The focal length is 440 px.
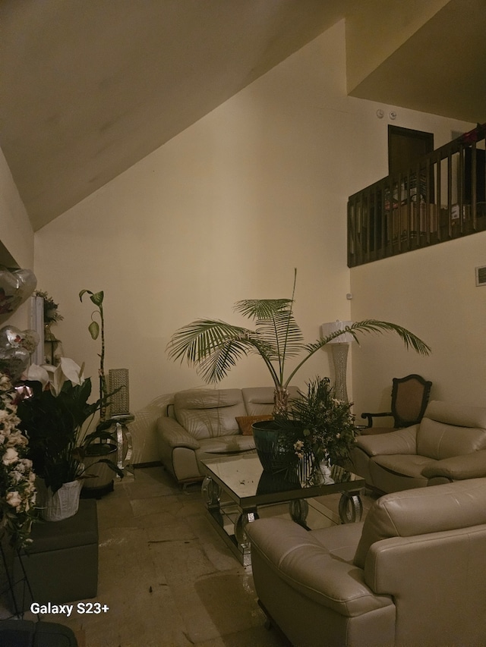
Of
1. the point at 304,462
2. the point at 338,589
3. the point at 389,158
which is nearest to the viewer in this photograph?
the point at 338,589

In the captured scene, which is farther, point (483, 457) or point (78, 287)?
point (78, 287)

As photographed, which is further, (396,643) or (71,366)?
(71,366)

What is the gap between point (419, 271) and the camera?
15.2ft

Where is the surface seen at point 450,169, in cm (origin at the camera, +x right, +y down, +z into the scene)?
(207, -153, 439)

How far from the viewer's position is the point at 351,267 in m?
5.81

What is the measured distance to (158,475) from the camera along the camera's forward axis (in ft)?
14.7

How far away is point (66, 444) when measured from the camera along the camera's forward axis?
2.35 meters

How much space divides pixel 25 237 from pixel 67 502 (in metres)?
2.18

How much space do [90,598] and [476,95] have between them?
23.1 feet

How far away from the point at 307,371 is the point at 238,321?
1145mm

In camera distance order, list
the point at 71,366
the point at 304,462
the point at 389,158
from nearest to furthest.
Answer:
the point at 304,462 < the point at 71,366 < the point at 389,158

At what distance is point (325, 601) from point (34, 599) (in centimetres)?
154

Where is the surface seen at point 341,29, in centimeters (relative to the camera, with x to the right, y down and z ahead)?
(132, -396, 594)

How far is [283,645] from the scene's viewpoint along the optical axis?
6.30ft

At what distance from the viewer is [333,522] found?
3.17m

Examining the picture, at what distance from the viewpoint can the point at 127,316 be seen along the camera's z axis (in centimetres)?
482

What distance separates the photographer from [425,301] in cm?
456

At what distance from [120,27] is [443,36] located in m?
4.38

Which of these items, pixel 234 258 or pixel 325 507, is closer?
pixel 325 507

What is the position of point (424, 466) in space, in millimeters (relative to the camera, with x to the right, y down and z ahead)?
(1366, 1077, 3328)

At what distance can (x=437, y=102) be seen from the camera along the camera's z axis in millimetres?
6066

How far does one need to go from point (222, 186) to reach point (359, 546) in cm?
446
